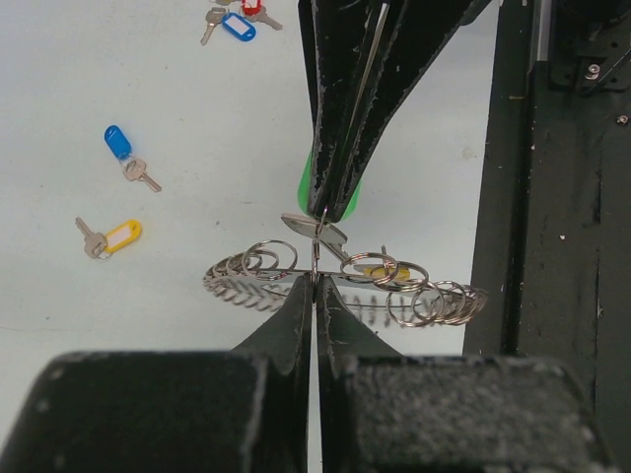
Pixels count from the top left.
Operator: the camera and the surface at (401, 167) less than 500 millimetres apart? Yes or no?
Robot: yes
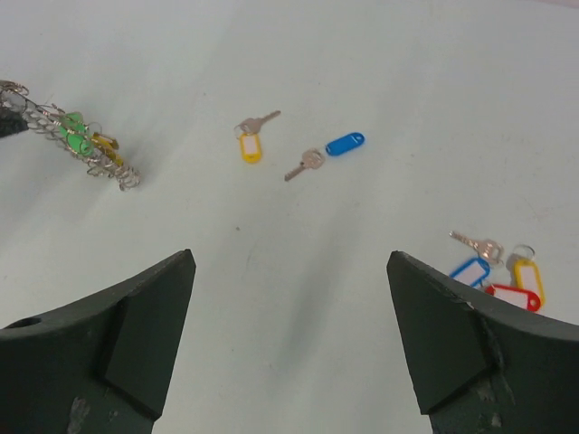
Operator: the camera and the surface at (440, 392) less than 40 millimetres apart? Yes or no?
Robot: no
